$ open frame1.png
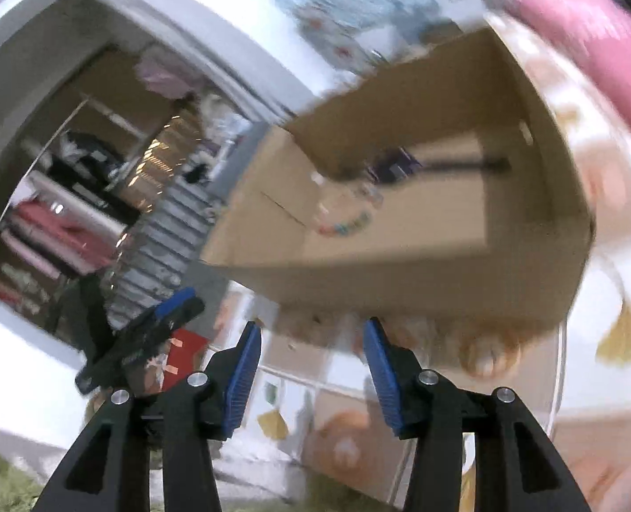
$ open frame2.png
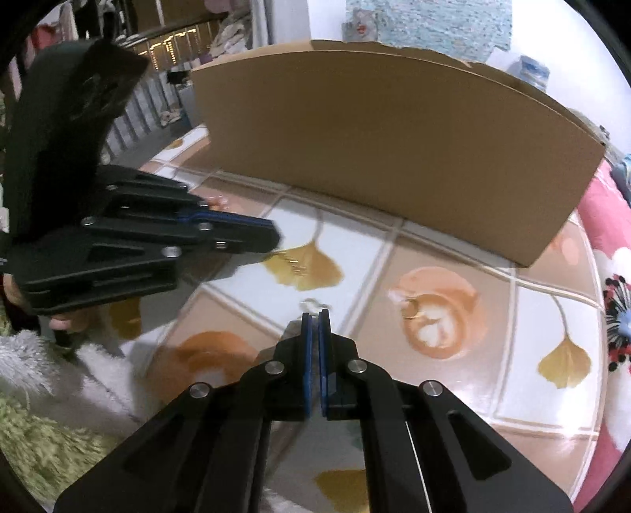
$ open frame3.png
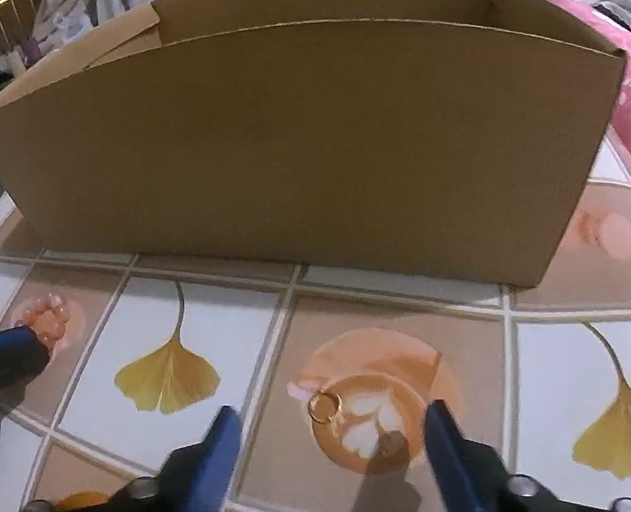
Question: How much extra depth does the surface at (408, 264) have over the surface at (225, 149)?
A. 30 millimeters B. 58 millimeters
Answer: A

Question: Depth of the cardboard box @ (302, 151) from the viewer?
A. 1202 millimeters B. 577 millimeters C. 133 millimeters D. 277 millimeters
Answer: C

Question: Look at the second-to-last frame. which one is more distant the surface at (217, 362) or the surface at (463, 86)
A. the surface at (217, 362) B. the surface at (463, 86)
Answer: A

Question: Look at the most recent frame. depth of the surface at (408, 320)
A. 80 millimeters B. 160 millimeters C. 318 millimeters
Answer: B

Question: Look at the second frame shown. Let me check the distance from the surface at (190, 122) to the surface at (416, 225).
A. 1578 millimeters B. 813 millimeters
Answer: A

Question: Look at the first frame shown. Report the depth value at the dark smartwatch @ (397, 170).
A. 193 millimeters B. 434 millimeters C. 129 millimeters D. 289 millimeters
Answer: D

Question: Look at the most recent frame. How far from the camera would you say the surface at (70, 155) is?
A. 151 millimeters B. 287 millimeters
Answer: A

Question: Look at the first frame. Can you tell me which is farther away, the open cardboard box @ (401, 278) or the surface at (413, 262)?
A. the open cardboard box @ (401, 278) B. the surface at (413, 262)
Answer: A

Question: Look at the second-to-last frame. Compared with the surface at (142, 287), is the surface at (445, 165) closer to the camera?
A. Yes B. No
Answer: B

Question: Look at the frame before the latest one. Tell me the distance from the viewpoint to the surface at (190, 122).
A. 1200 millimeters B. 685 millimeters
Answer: A

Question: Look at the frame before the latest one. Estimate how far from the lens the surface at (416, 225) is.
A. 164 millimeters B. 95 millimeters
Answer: A

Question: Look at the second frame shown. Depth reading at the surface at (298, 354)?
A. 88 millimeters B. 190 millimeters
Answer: A

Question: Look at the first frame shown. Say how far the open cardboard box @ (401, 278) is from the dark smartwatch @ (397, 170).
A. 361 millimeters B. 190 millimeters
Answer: B

